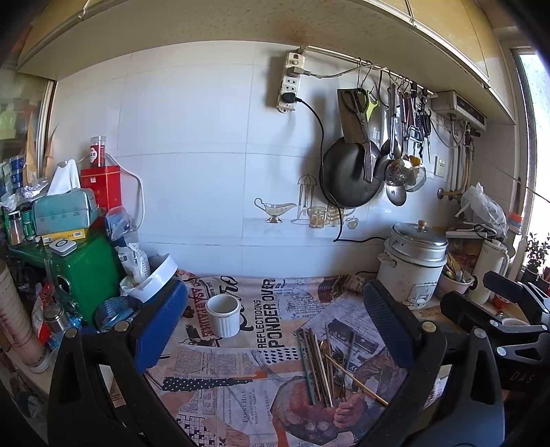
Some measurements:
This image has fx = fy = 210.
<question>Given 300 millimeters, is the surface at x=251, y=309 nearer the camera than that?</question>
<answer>no</answer>
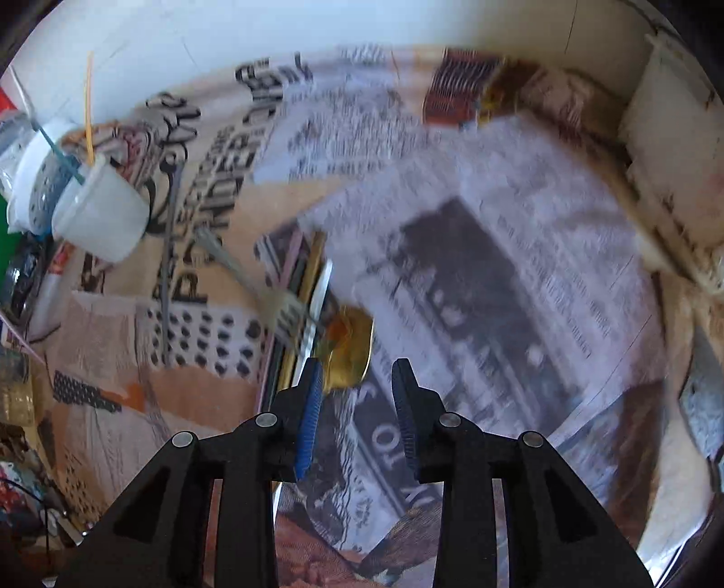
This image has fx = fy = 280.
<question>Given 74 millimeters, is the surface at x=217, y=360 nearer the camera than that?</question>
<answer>no</answer>
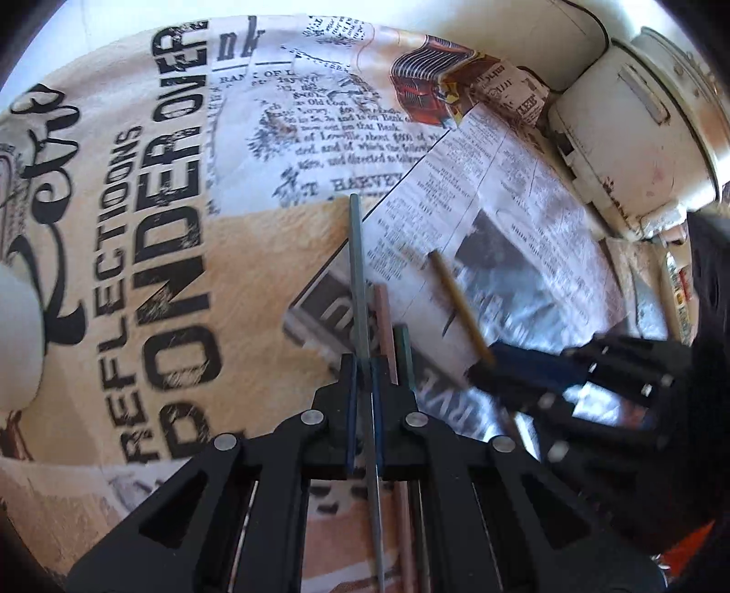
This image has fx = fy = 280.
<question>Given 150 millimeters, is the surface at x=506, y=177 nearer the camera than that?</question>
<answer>no</answer>
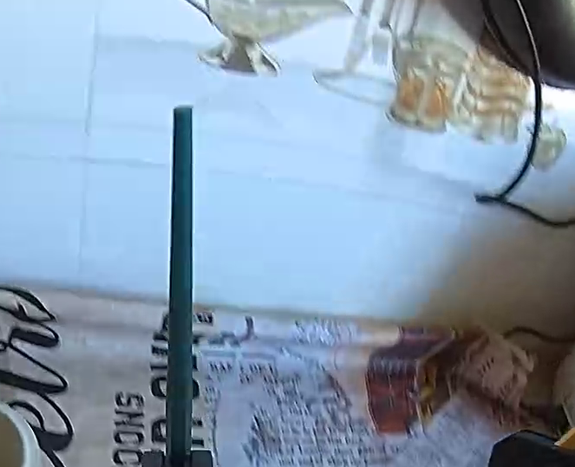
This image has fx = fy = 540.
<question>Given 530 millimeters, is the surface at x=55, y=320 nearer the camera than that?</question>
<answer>yes</answer>
